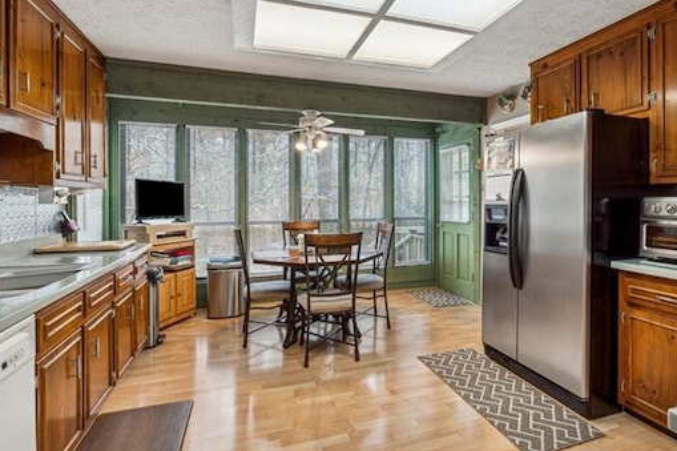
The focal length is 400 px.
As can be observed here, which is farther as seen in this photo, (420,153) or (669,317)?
(420,153)

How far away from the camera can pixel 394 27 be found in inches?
102

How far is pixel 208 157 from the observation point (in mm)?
4934

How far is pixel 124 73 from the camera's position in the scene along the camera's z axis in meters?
3.55

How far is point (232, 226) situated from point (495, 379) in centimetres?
346

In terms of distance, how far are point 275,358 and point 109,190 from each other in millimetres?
2707

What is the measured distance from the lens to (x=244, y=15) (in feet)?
8.04

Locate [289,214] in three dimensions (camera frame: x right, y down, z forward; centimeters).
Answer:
(-62, -14, 524)

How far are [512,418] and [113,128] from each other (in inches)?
183

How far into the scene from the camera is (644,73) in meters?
2.34

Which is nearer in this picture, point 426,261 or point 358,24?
point 358,24

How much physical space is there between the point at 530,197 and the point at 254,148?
3.46 m

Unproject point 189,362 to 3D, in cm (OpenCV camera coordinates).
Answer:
(-116, 107, 330)

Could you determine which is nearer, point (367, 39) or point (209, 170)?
point (367, 39)

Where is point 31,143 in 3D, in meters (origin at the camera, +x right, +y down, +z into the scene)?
(-1.86, -0.51, 2.57)

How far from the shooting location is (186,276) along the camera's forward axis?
4390 mm

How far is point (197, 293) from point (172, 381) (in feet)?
6.51

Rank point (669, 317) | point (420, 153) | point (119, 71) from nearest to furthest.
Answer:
point (669, 317) < point (119, 71) < point (420, 153)

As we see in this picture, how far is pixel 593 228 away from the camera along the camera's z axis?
2267 millimetres

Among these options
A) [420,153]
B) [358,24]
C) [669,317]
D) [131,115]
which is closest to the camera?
[669,317]

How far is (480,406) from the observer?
248 cm

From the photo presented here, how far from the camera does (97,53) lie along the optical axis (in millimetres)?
3361

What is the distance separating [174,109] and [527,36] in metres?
3.79
